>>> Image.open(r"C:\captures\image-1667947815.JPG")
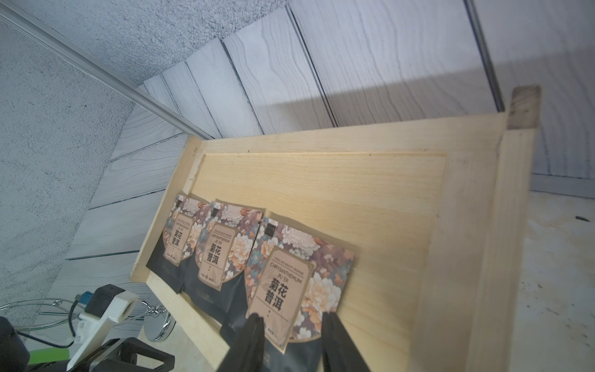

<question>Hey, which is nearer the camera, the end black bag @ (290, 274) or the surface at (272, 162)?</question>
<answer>end black bag @ (290, 274)</answer>
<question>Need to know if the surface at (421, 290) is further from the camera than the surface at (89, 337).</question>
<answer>no</answer>
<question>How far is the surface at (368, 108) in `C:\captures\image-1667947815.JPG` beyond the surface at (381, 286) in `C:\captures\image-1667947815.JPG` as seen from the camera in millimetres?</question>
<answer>161</answer>
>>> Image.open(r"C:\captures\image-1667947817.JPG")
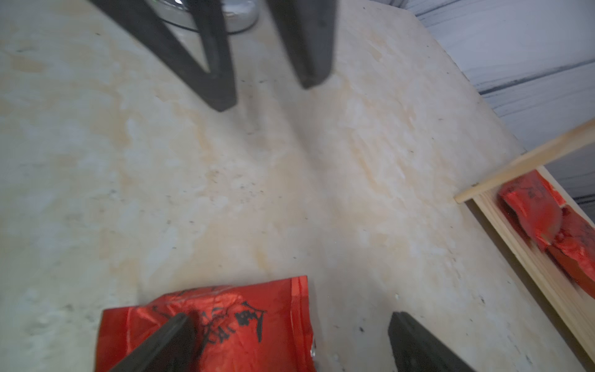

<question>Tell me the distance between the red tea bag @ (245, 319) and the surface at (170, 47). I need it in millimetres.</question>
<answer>110</answer>
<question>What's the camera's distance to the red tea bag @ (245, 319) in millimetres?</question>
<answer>95</answer>
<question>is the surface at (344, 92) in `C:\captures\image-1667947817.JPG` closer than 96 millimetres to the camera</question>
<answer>no</answer>
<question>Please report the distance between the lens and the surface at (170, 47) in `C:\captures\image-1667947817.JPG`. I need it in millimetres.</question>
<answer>81</answer>
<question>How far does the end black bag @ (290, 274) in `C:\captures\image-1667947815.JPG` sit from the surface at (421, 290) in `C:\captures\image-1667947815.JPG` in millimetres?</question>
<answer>75</answer>
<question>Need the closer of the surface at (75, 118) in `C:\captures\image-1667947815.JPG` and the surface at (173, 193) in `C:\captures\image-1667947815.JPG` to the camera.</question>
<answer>surface at (173, 193) in `C:\captures\image-1667947815.JPG`</answer>
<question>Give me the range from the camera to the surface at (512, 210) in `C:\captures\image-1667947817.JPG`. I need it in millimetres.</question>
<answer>210</answer>
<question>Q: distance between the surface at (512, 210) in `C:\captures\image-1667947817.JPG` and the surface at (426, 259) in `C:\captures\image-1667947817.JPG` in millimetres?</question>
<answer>119</answer>
